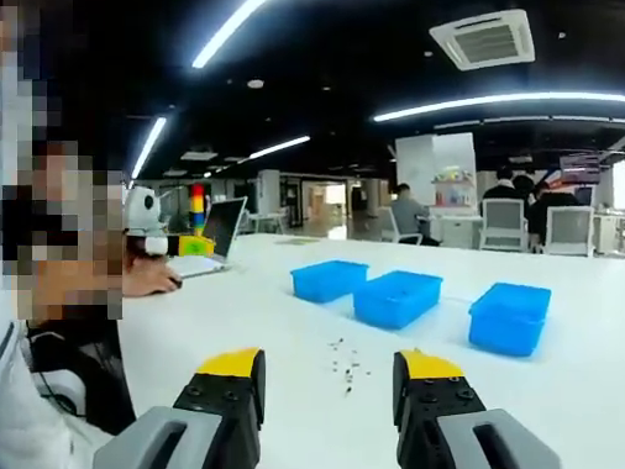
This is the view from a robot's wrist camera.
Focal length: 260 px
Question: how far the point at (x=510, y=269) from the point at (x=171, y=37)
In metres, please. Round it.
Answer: around 3.1 m

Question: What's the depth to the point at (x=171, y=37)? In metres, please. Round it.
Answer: around 1.8 m

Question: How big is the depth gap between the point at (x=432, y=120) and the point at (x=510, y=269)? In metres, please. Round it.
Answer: around 3.6 m

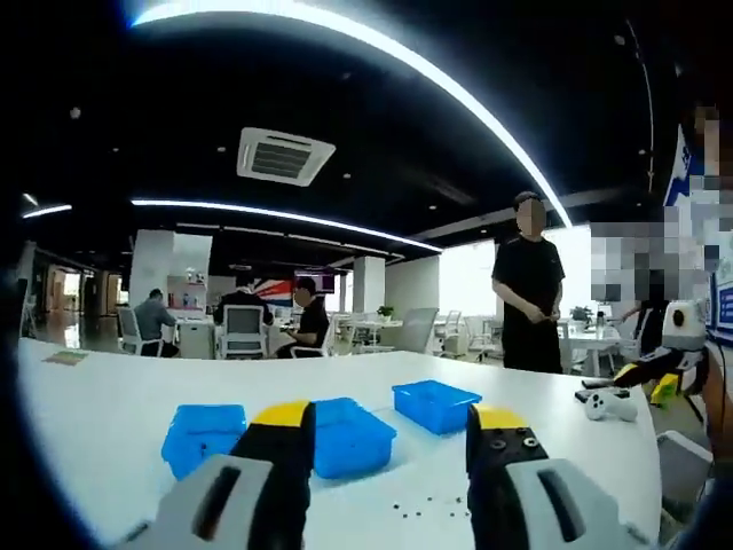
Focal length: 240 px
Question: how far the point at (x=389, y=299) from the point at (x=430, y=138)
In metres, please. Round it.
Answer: around 4.0 m

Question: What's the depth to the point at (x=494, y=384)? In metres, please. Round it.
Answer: around 0.7 m

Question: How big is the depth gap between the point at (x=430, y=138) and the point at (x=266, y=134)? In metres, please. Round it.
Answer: around 0.4 m

